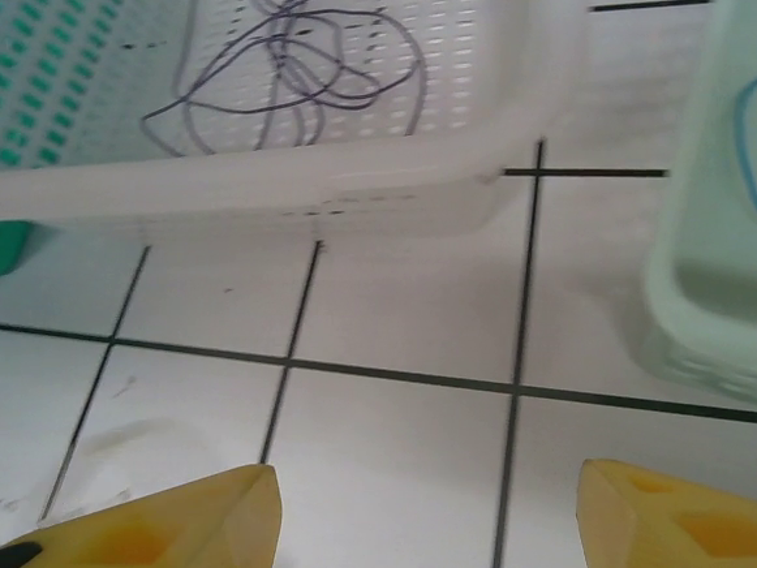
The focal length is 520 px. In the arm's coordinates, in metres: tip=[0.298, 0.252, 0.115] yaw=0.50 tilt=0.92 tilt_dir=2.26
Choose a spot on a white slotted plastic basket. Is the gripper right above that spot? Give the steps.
White slotted plastic basket: at (91, 50)
Going straight down, the gripper lands at: (497, 513)
Offset right in the picture ~ -0.187 m
Offset up in the picture ~ 0.225 m
Picture right, in the arm's axes = (cos(yaw), sin(yaw)) = (cos(0.50), sin(0.50)) = (0.878, 0.479)
Picture up, in the arm's axes = (-sin(yaw), cos(yaw)) = (-0.479, 0.878)
Move = offset right * picture right + offset up * picture up = -0.187 * (0.878, 0.479) + 0.225 * (-0.479, 0.878) = (-0.272, 0.108) m
Goal = tip + move = (0.298, 0.252) + (-0.272, 0.108) = (0.026, 0.360) m
Distance to move = sqrt((-0.272)**2 + 0.108**2) = 0.293 m
Lined up (within 0.02 m)? 0.293 >= 0.02, so no
